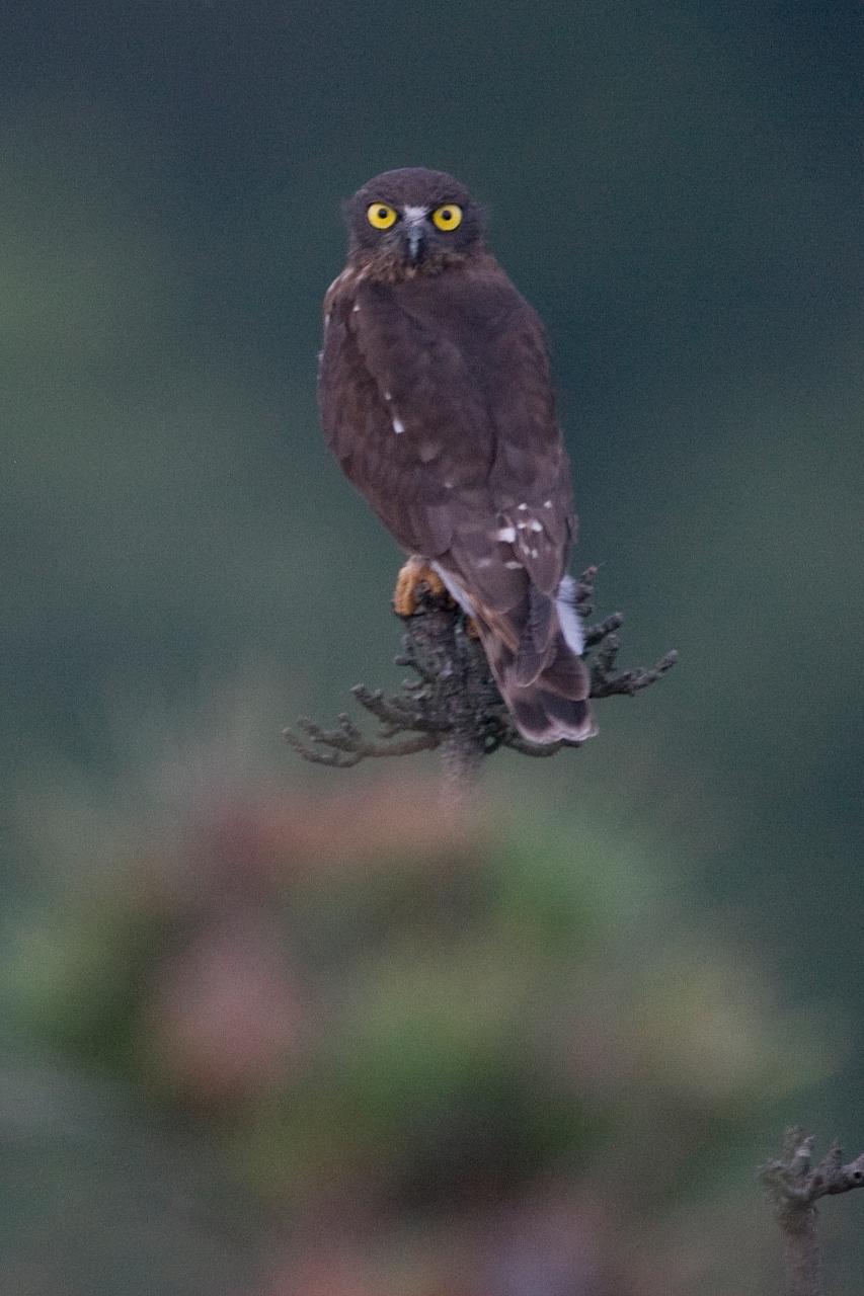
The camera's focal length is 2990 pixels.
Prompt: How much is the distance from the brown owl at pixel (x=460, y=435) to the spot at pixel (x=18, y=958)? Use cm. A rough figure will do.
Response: roughly 78 cm

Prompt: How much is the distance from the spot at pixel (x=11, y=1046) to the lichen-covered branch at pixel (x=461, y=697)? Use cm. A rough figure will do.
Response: roughly 51 cm

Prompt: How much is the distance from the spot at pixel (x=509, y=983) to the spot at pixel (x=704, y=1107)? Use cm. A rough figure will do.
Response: roughly 7 cm

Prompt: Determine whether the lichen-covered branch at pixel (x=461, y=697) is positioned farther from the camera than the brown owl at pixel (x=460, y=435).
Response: no

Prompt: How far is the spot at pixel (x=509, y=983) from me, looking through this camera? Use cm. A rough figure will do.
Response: roughly 81 cm

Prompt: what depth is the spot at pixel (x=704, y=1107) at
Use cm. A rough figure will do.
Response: roughly 83 cm

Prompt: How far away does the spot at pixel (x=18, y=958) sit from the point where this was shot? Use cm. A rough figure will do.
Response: roughly 81 cm

